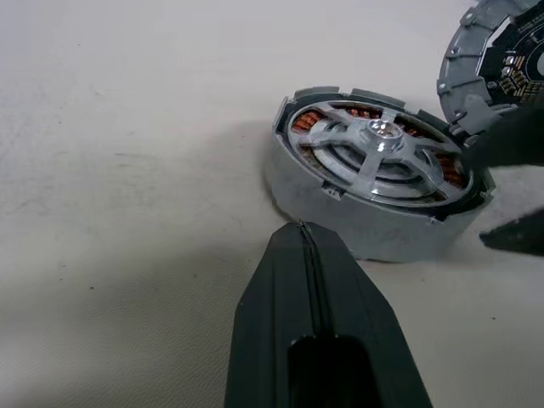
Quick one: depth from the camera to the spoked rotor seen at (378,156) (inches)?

Its depth is about 5.1 in.

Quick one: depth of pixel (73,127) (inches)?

Its depth is about 5.9 in.

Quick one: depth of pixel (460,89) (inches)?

Its depth is about 5.9 in.

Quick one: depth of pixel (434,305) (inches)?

Its depth is about 4.6 in.

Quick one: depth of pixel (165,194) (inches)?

Its depth is about 5.2 in.

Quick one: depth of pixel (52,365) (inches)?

Its depth is about 3.2 in.

